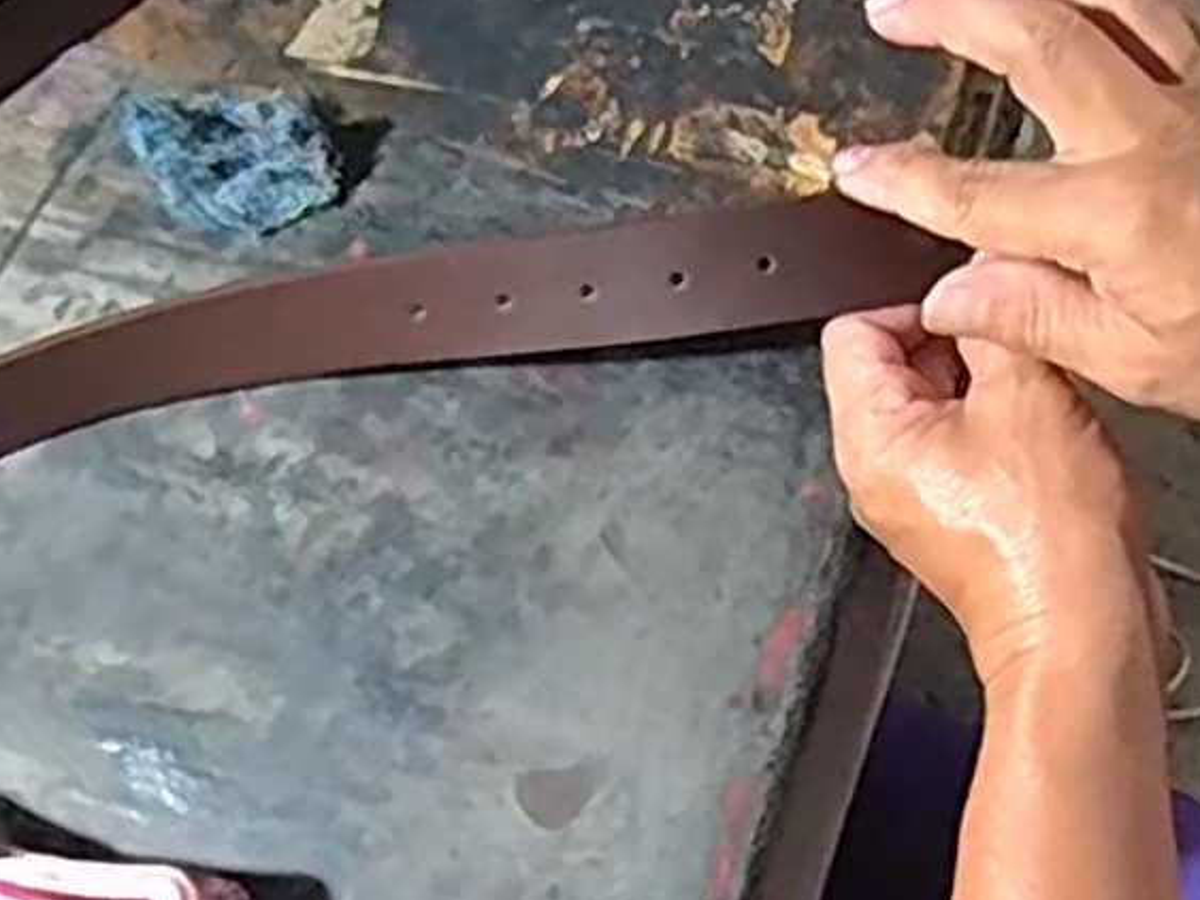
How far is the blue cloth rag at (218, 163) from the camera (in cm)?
46.4
